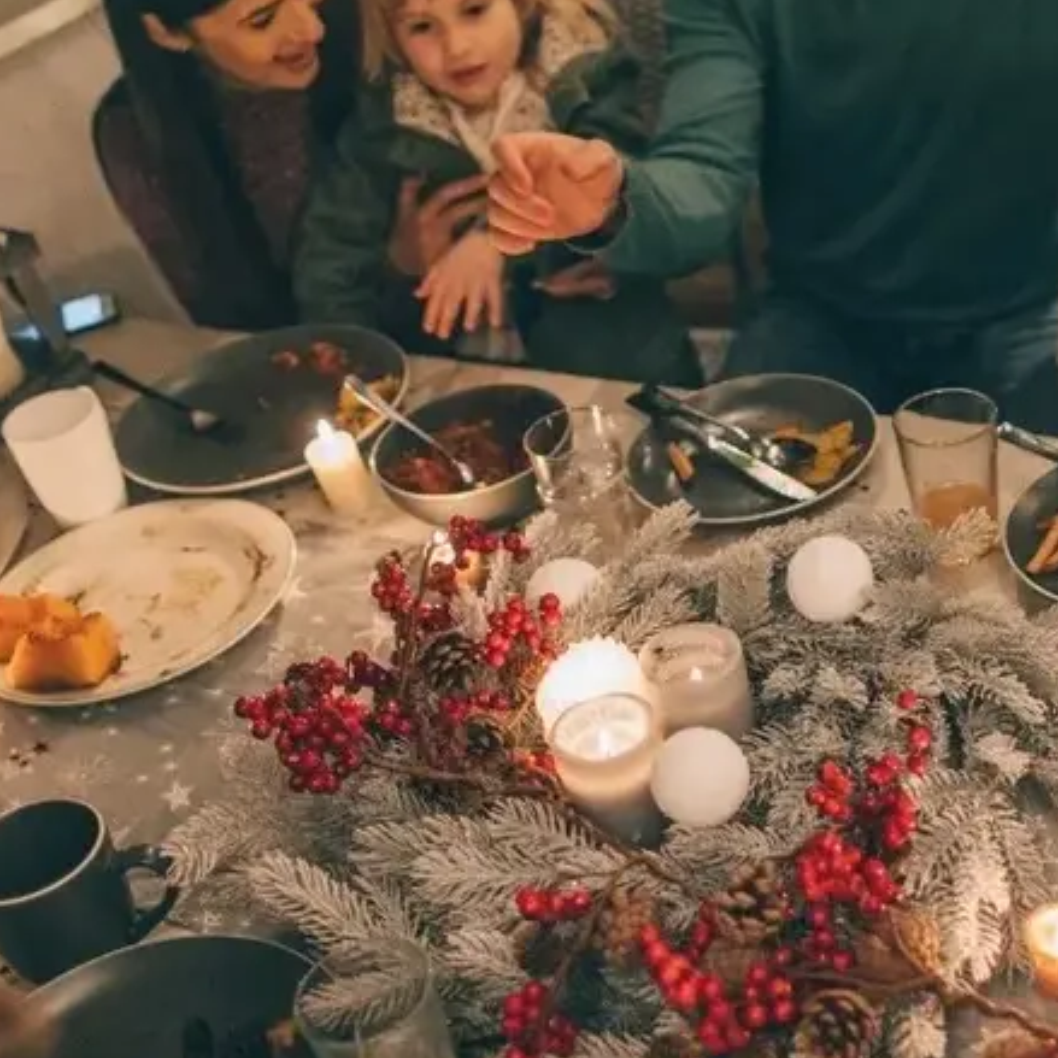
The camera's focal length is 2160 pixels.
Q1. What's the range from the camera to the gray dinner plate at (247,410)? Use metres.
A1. 1.72 m

